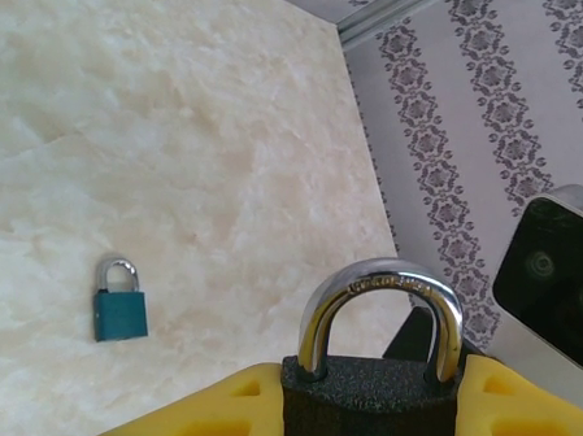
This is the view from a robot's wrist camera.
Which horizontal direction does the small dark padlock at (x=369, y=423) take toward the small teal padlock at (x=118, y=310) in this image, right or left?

Left.

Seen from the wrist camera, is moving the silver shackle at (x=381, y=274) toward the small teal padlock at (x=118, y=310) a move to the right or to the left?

Left.

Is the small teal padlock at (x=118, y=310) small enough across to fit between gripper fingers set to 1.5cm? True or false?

False.

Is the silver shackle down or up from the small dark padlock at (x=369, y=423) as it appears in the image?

Up.

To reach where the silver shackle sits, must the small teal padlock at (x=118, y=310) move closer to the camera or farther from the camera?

Closer.

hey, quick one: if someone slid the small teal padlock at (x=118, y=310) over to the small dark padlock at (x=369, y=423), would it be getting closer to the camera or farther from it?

Closer.

